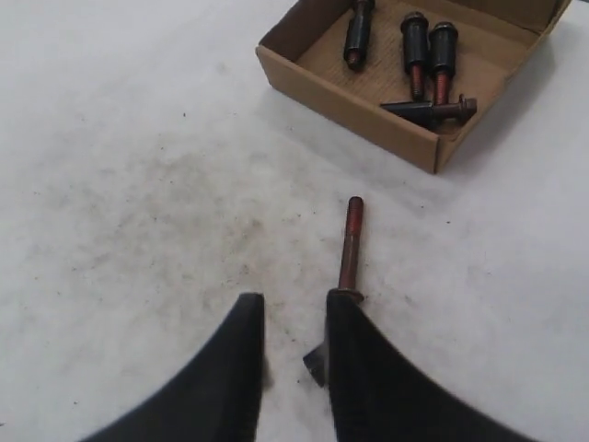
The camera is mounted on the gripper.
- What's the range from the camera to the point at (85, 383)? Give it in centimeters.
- about 26.8 cm
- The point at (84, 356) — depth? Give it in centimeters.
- about 27.6 cm
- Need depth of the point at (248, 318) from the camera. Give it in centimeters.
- about 9.9 cm
